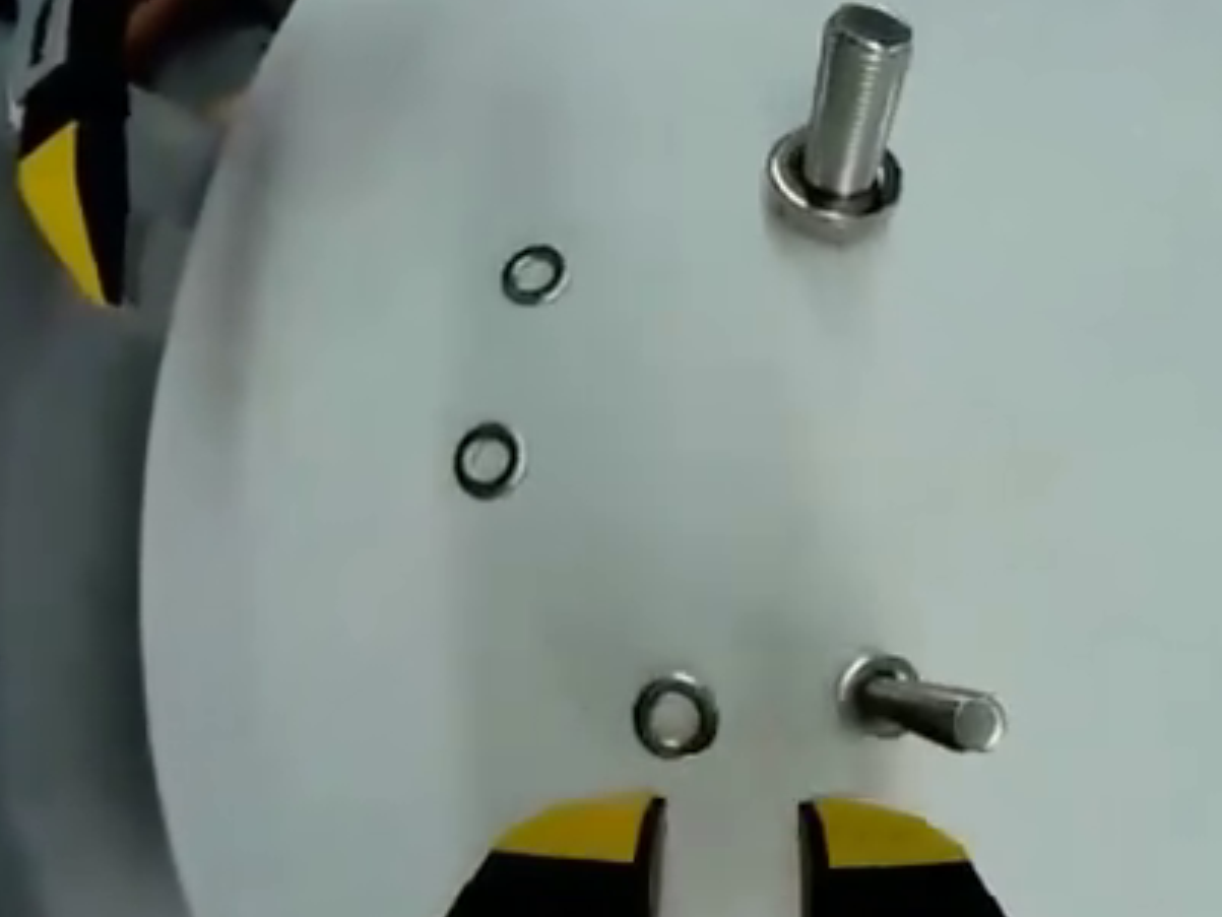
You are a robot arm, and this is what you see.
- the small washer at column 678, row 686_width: 1.9 centimetres.
